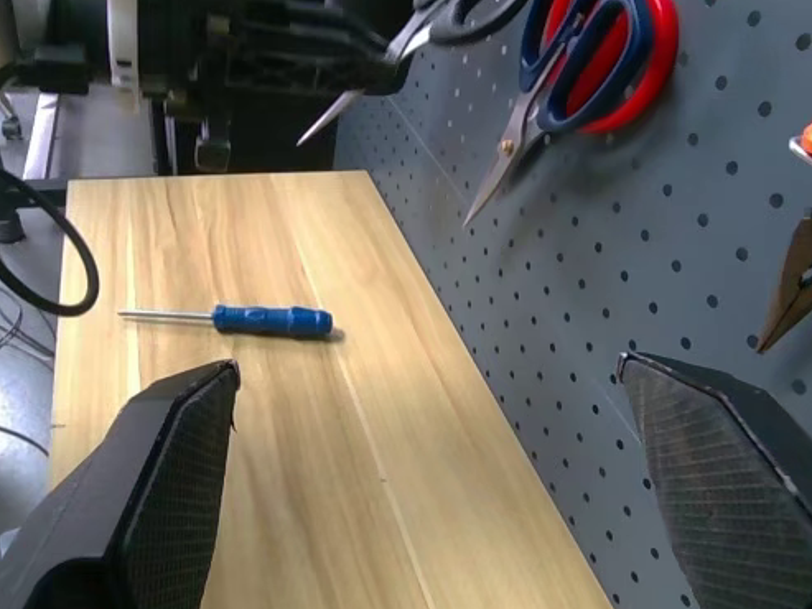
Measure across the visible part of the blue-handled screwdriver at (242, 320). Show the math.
Real span ≈ 14.6 cm
Edges: (132, 318), (331, 322)
Apparent span = sqrt((331 - 132)^2 + (322 - 318)^2) = 199 px
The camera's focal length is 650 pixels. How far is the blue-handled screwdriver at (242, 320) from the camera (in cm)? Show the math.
Distance from the camera = focal length * real span / apparent span = 650 * 14.6 / 199 = 47.7 cm
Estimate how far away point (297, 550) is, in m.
0.36
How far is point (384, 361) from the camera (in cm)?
47.4
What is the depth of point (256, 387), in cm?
44.1
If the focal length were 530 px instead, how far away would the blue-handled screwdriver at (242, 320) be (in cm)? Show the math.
Distance from the camera = focal length * real span / apparent span = 530 * 14.6 / 199 = 38.9 cm
